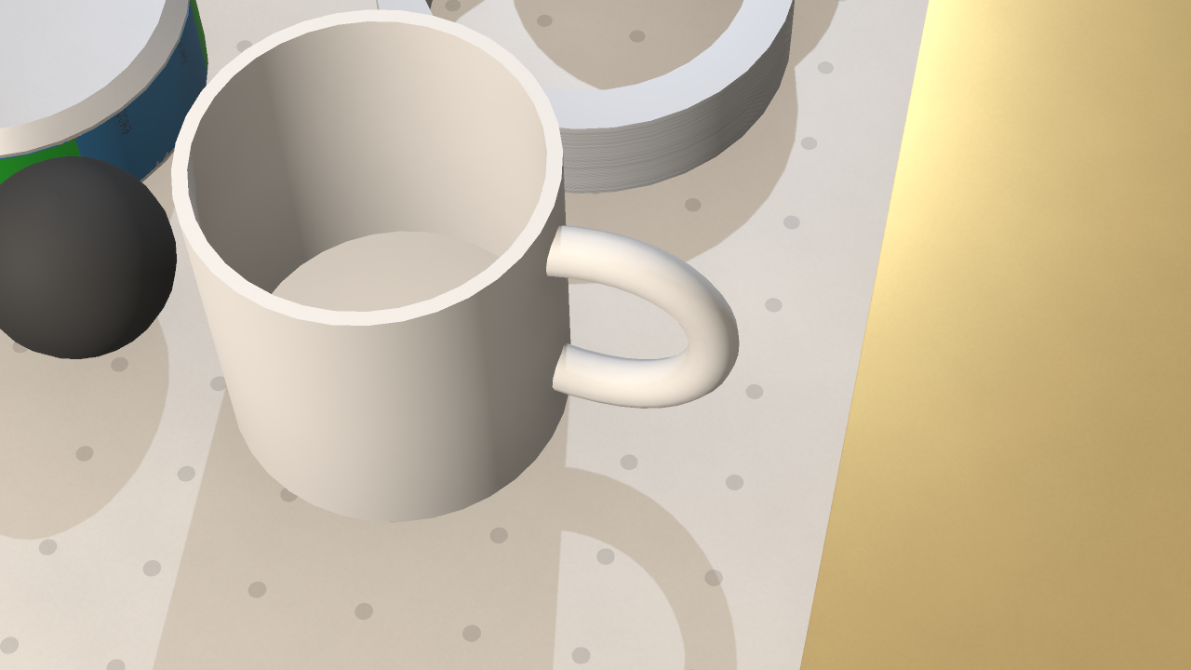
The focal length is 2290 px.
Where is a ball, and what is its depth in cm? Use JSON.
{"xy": [81, 258], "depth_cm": 46.4}
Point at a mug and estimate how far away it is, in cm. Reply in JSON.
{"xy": [398, 216], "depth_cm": 50.3}
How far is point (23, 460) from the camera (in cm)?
48.3
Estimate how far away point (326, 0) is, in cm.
54.9
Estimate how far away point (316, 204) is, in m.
0.49
